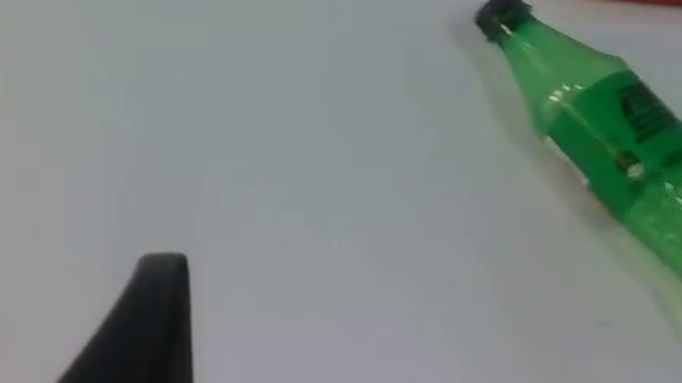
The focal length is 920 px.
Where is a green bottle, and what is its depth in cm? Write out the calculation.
Pixel: (594, 110)
Opposite edges: (569, 160), (645, 88)
Apparent size = sqrt((645 - 569)**2 + (160 - 88)**2) = 105 px
Physical size ~ 5.4 cm
Distance from the camera = focal length * physical size / apparent size = 920 * 5.4 / 105 = 47.3 cm
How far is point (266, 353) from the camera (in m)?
0.460
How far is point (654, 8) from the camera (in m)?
0.597
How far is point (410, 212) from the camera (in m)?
0.508
